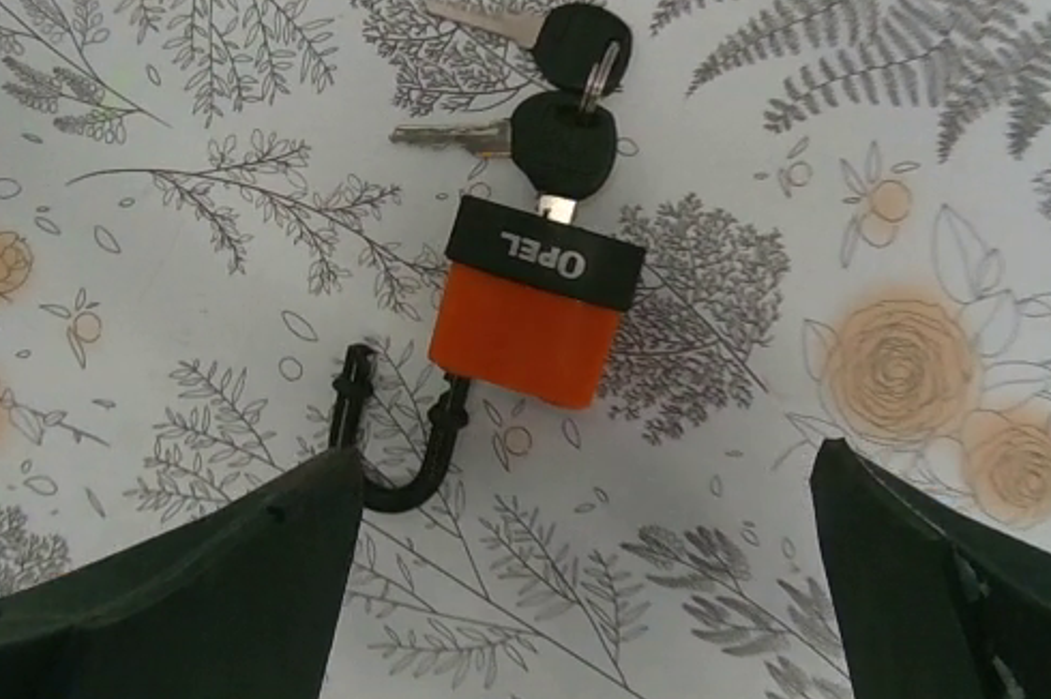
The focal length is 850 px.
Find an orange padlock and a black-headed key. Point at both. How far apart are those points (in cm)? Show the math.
Orange padlock: pixel (539, 290), depth ≈ 19.5 cm
Black-headed key: pixel (567, 39), depth ≈ 21.2 cm
Gap across the image ≈ 6.5 cm
Depth gap = 21.2 - 19.5 = 1.7 cm
Distance = sqrt(gap across the image^2 + depth gap^2) = sqrt(6.5^2 + 1.7^2) = 6.7 cm
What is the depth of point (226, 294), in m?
0.219
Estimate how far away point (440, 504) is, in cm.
22.0
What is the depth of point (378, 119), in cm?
21.7
